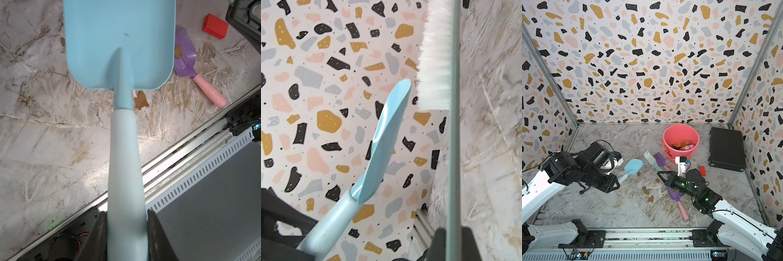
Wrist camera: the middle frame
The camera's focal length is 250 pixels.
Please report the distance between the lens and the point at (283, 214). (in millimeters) 270 mm
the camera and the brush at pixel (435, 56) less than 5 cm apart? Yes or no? No
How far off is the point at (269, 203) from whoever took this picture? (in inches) 10.8 in
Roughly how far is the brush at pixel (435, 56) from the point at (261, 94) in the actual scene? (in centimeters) 69.6 cm
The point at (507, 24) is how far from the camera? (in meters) 0.455 m
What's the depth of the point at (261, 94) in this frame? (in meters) 0.726 m
